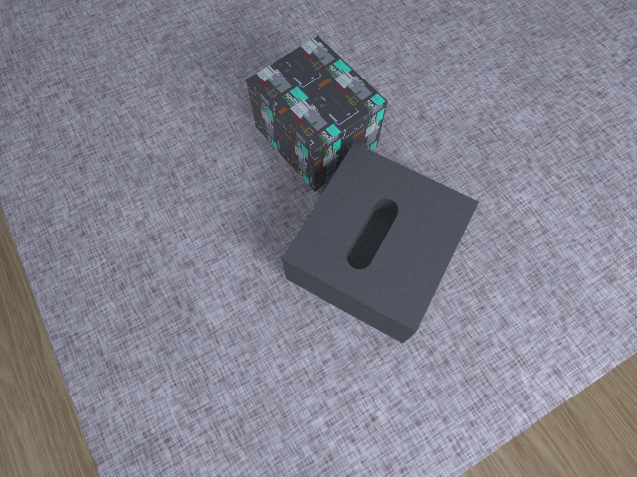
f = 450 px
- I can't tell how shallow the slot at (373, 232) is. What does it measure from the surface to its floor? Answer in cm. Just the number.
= 2.6
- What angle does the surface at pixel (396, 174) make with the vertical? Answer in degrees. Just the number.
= 90
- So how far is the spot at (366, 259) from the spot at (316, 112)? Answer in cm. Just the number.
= 17.2
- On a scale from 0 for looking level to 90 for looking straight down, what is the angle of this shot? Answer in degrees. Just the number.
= 68
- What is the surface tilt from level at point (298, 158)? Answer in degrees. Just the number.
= 90
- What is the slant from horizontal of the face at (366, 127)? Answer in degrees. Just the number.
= 90
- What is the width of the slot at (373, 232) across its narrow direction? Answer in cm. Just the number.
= 2.6
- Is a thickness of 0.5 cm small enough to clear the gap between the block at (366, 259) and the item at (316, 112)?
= yes
